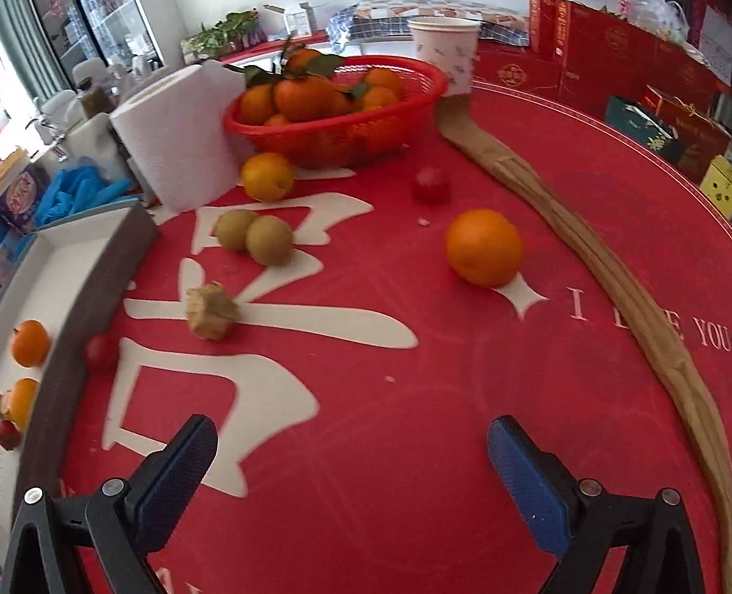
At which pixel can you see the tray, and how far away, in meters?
[97,289], 0.160 meters

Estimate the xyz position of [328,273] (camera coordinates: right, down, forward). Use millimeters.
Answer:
(-19, -12, 167)

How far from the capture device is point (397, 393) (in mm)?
128

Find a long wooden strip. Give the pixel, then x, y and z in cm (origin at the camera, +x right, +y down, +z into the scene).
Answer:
(630,320), at (13.3, 0.8, 12.5)

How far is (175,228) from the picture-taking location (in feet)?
0.704

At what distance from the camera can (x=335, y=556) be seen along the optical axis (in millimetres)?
92

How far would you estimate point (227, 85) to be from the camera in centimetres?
20.3

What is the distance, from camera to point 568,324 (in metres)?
0.135

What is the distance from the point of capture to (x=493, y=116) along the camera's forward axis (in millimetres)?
256

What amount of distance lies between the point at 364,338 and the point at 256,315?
0.057 m

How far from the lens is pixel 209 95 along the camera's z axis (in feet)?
0.598

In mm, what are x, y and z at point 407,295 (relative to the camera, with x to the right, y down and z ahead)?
(19, -1, 154)

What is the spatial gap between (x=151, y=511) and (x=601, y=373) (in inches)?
6.81

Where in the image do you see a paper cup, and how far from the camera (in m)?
(445,55), 0.244 m

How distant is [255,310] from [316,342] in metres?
0.039

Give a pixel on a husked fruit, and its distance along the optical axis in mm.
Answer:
(211,311), 137 mm

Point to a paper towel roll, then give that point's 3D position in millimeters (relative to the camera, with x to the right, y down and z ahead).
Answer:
(173,135), at (-127, -112, 174)

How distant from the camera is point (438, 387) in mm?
127

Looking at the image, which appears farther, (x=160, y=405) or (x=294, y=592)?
(x=160, y=405)

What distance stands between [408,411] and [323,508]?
0.051 metres

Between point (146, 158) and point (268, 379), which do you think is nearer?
point (268, 379)

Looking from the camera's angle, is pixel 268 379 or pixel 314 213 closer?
pixel 268 379
